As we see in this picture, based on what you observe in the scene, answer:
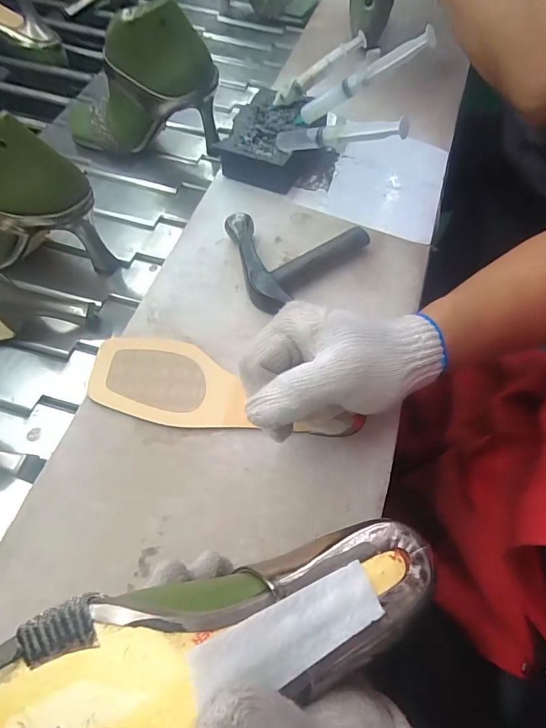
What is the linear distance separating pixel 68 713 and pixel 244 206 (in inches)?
17.05

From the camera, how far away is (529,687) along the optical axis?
280 mm

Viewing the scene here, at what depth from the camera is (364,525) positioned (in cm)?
20.8

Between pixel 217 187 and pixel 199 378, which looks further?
pixel 217 187

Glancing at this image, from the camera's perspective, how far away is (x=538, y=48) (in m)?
0.432

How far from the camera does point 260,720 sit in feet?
0.408

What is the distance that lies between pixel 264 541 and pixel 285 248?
28.4cm

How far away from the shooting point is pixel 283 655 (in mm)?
161

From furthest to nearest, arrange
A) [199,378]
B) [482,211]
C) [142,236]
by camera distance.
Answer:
[482,211], [142,236], [199,378]

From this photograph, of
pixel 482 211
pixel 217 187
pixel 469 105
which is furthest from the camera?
pixel 482 211

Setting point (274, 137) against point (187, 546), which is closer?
point (187, 546)

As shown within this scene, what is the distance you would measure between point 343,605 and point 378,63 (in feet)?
1.435

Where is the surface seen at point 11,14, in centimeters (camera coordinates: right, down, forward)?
(-38.2, -51.9, 73.6)

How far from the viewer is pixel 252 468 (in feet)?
1.015

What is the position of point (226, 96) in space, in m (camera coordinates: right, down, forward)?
(-0.061, -0.407, 0.687)

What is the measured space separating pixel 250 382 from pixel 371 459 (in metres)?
0.122

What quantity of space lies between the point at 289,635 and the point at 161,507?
0.157m

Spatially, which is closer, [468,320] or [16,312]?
[468,320]

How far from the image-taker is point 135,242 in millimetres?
535

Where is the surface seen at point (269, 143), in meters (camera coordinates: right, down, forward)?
(0.003, -0.231, 0.462)

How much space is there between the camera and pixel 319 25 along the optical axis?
0.662m

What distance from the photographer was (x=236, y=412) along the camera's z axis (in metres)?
0.325

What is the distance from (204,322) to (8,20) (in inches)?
26.83
